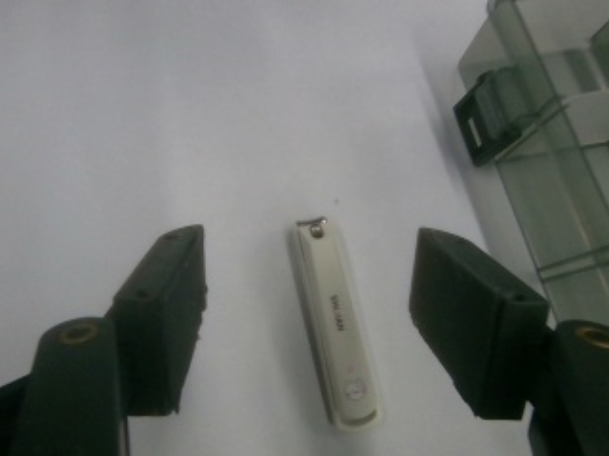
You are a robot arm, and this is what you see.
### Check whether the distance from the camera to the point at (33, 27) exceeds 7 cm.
Yep.

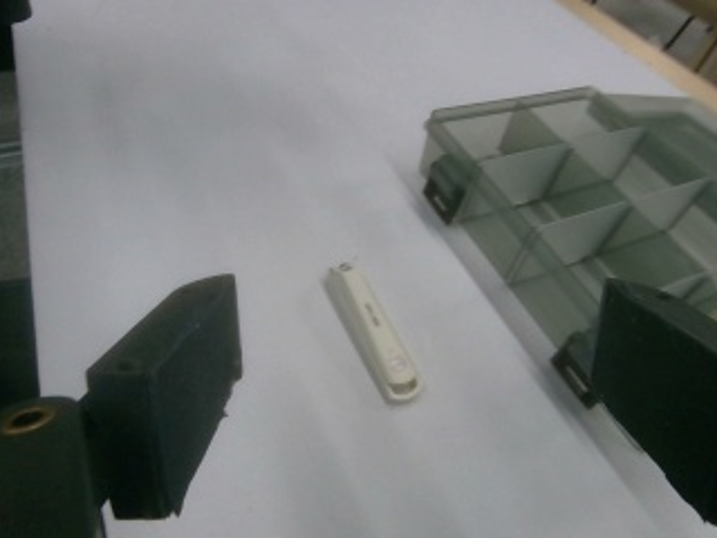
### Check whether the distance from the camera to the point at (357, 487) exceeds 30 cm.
Nope.

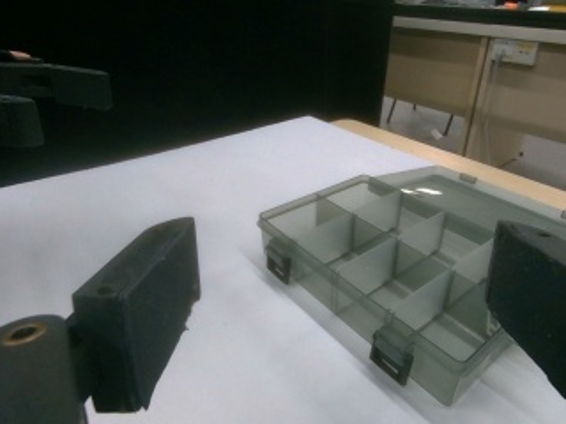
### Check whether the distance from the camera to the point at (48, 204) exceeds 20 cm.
Yep.

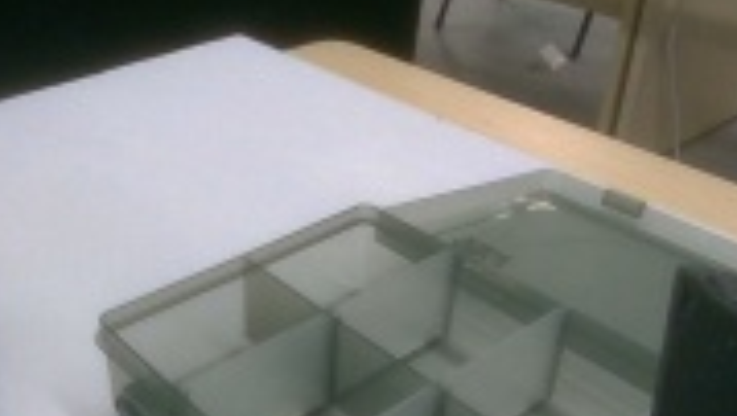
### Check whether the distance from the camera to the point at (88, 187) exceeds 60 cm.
Nope.

